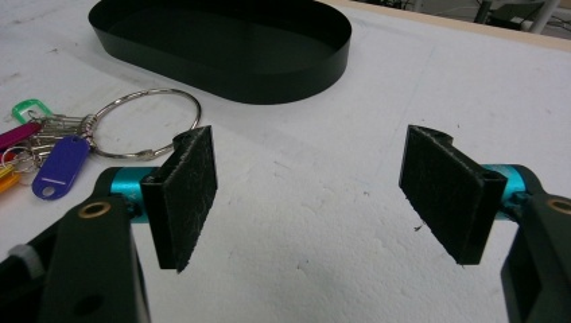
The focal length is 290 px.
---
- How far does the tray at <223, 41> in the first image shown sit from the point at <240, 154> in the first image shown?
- about 175mm
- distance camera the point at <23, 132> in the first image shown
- about 214mm
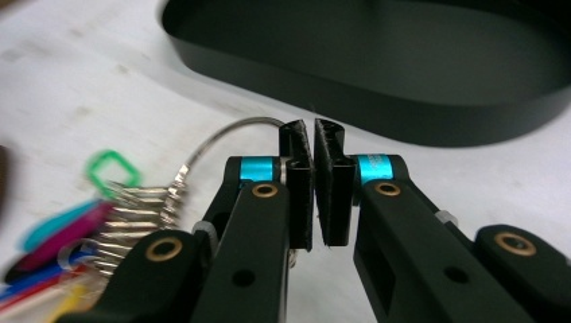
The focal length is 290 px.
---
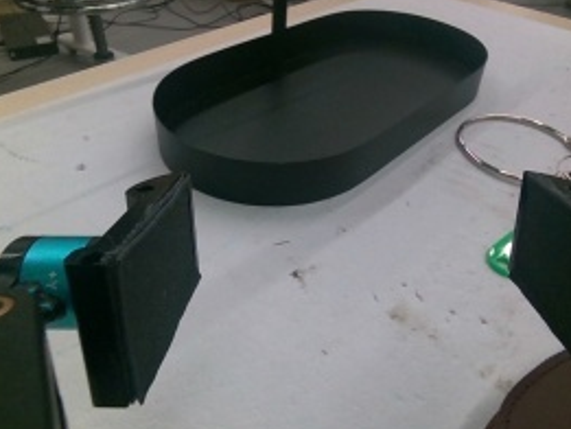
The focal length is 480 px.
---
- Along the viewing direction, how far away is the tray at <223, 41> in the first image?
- about 324mm
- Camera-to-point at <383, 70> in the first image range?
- about 276mm
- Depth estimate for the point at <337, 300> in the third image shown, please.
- about 220mm
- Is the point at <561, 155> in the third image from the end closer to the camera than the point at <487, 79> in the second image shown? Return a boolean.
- false
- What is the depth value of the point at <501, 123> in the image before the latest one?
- about 128mm
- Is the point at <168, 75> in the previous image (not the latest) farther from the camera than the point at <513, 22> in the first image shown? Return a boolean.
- false
